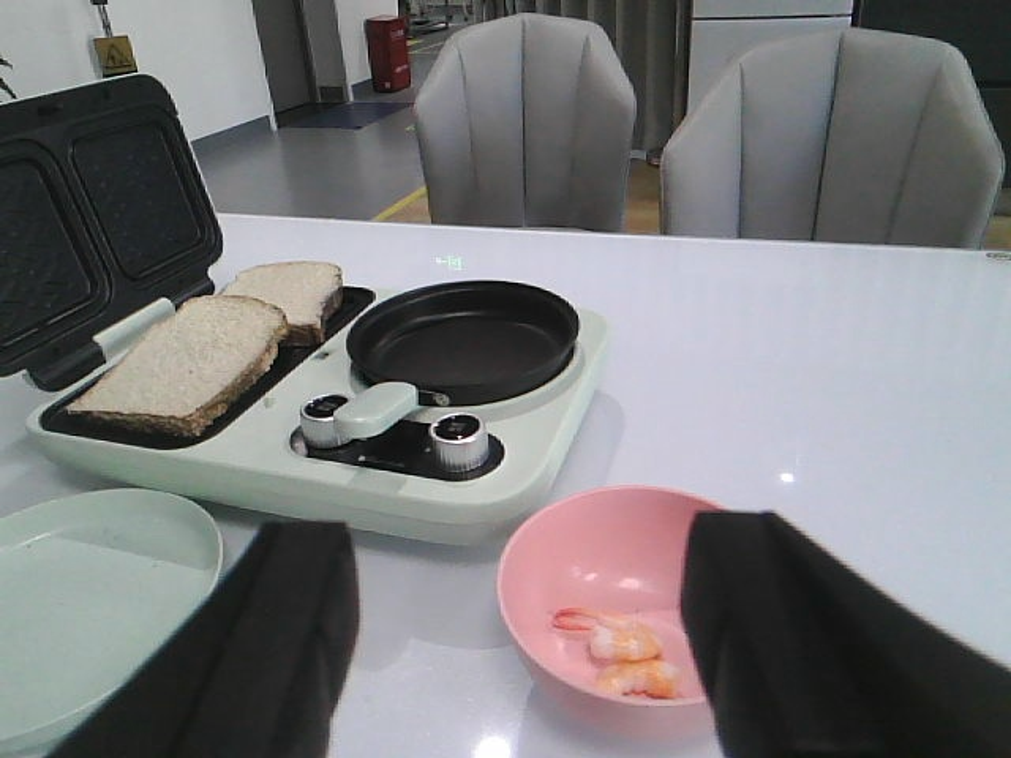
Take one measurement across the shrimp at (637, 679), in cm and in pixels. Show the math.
Physical size ~ 3.6 cm
Edge pixels: (597, 679), (676, 679)
Size in the image = 676 - 597 = 79 px
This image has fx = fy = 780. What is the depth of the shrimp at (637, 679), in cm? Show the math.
Distance from the camera = focal length * physical size / size in the image = 780 * 3.6 / 79 = 35.5 cm
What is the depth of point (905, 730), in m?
0.066
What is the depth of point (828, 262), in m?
0.808
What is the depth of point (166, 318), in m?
0.633
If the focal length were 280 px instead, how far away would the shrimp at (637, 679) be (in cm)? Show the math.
Distance from the camera = focal length * physical size / size in the image = 280 * 3.6 / 79 = 12.8 cm
